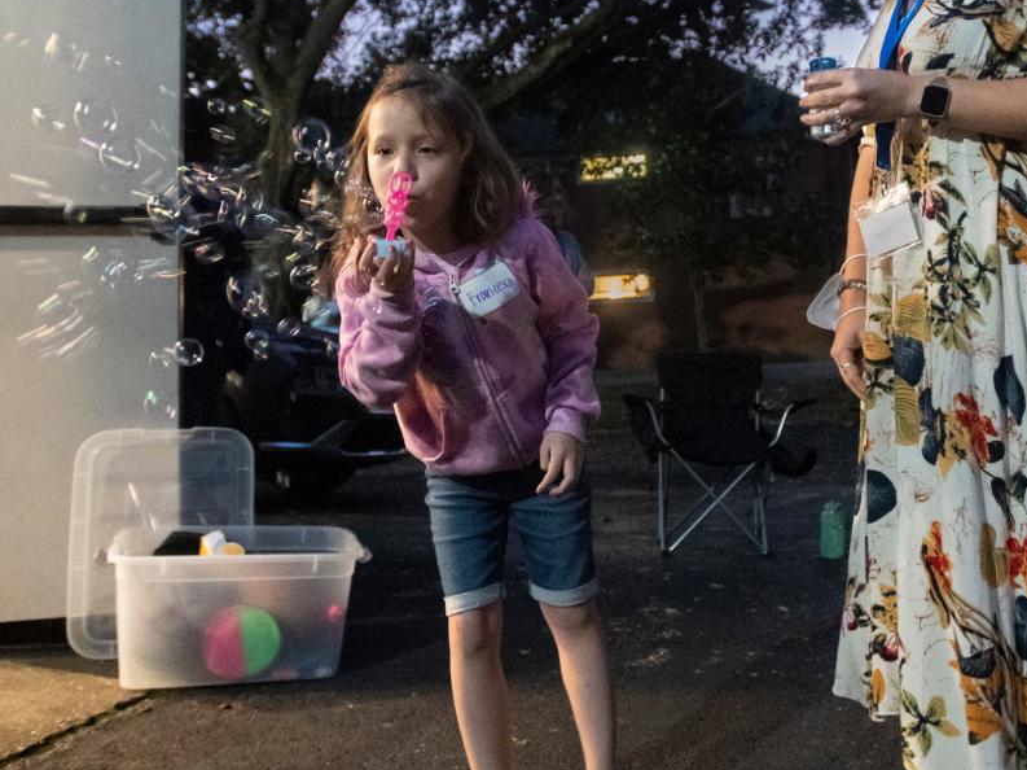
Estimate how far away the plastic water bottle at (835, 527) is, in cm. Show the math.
Edge pixels: (833, 500), (832, 561)
True span ≈ 28.2 cm
Span in the image = √((833 − 832)² + (561 − 500)²) = 61 px
Focal length ≈ 1210 px
Distance = focal length × true span / span in the image = 1210 × 28.2 / 61 = 559.4 cm
